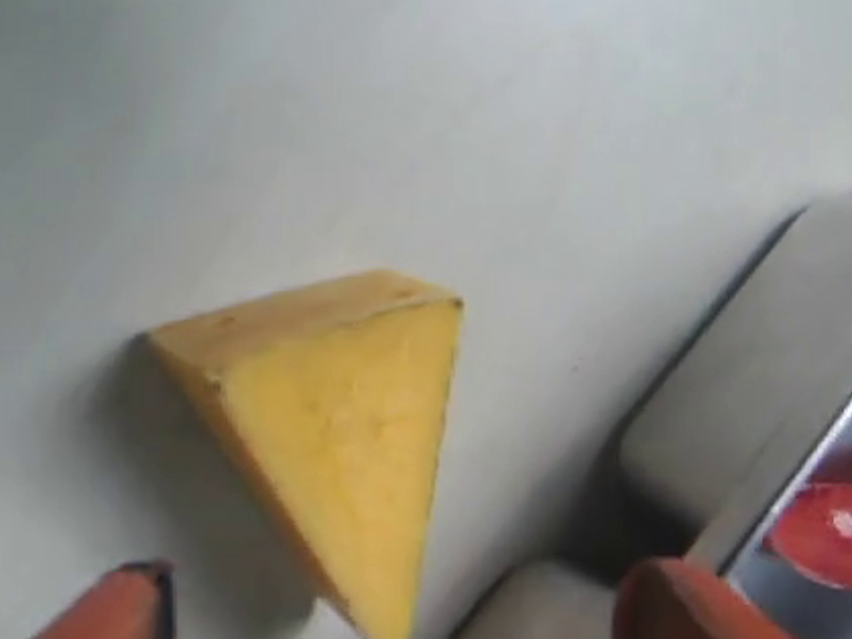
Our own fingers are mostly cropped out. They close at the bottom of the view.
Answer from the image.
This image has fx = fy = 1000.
### Estimate how much forward motion is left before the fingertips draw even with the cheese located at (320, 383). Roughly is fine.
0.05 m

### Is my end effector aligned on the cheese located at (320, 383) inside 0.05 m?
A: Yes B: No
A

